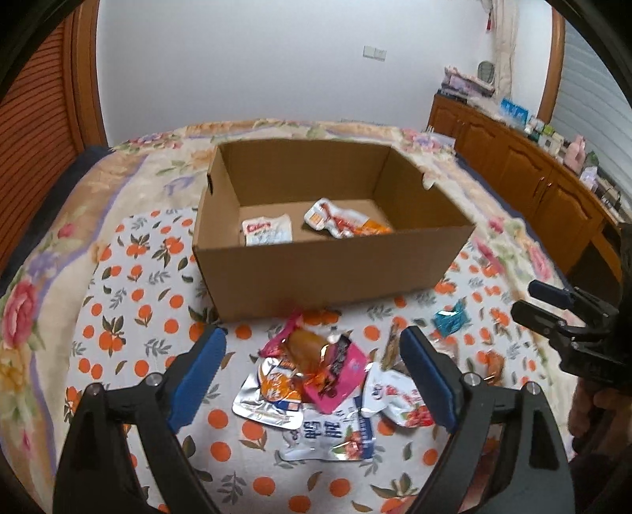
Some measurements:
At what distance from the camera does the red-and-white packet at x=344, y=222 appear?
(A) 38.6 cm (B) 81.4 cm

A

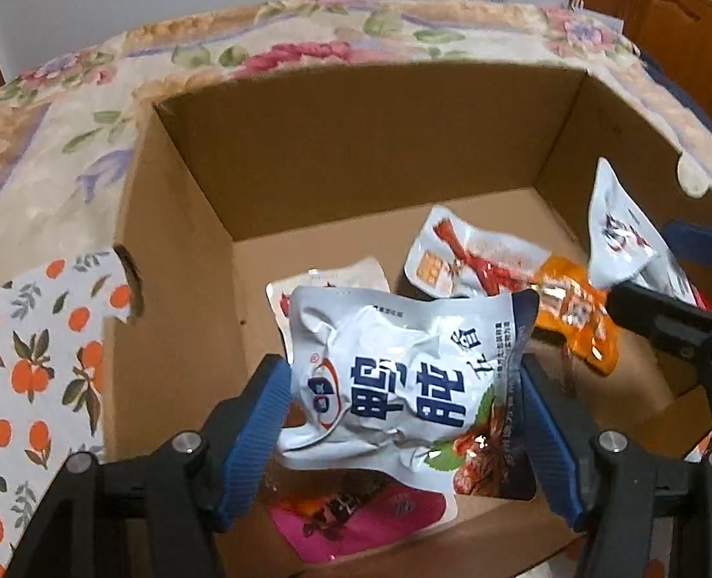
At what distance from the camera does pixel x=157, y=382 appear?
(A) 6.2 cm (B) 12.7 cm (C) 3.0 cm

B

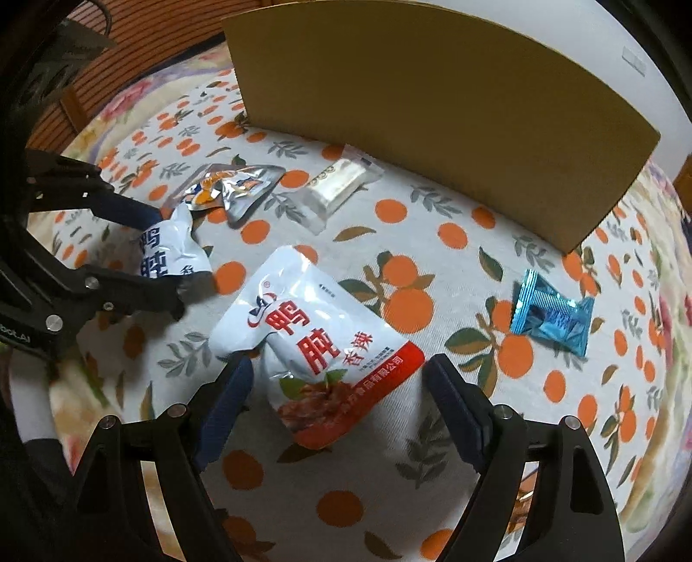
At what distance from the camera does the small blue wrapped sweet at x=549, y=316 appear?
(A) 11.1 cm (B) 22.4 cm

A

